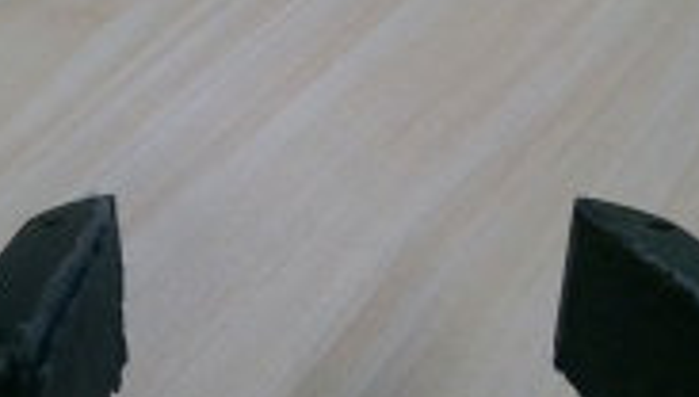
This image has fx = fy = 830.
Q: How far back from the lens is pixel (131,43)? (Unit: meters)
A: 0.194 meters
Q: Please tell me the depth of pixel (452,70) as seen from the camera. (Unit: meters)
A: 0.211 meters
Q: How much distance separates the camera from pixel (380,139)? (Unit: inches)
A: 7.6 inches
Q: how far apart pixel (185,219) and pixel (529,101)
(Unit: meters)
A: 0.093 meters
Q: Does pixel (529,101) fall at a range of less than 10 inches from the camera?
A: Yes
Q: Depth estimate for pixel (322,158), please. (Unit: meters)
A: 0.185 meters
